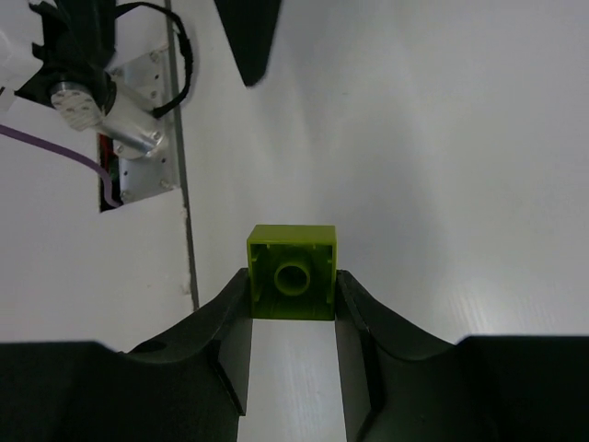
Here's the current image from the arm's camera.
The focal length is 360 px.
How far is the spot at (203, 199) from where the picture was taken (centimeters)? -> It's roughly 42.9 centimeters from the lens.
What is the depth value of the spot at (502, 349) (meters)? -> Its depth is about 0.034 meters.
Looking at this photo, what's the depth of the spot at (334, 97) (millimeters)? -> It's roughly 394 millimeters from the lens.
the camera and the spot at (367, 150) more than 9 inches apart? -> yes
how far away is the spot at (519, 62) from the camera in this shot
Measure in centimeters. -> Close to 33.7 centimeters.
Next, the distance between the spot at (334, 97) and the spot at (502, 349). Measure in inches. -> They're about 15.4 inches apart.
